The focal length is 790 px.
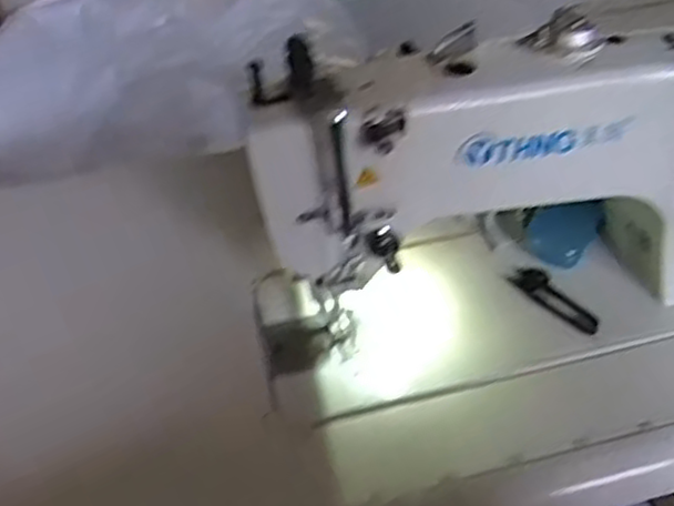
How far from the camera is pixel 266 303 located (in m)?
0.714

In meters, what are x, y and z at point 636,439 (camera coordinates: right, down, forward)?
(0.223, 0.139, 0.567)

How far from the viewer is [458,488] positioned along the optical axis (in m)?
0.552

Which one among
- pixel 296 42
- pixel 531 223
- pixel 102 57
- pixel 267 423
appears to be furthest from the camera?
pixel 102 57

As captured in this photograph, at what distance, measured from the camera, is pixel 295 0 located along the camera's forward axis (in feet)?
6.429

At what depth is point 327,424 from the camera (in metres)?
0.605

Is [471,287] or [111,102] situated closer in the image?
[471,287]

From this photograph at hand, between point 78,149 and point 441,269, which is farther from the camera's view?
point 78,149

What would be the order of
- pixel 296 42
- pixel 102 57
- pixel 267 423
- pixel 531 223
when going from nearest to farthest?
pixel 296 42
pixel 267 423
pixel 531 223
pixel 102 57

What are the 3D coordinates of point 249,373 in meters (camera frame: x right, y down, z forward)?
(-0.068, 0.097, 0.639)

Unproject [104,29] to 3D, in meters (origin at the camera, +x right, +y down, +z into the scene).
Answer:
(-0.458, -0.443, 1.636)

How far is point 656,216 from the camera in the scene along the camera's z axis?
0.595 meters

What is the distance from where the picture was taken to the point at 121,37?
65.55 inches

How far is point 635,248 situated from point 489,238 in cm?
13.8

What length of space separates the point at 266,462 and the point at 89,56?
1.267 meters

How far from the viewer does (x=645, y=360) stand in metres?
0.659

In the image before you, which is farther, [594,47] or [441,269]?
[441,269]

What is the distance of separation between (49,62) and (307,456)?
1261 mm

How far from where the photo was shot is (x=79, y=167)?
1.656 meters

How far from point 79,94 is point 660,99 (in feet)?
4.377

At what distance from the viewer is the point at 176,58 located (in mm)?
1747

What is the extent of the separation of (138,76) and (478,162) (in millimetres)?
1290

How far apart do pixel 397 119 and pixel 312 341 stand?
24.1 centimetres
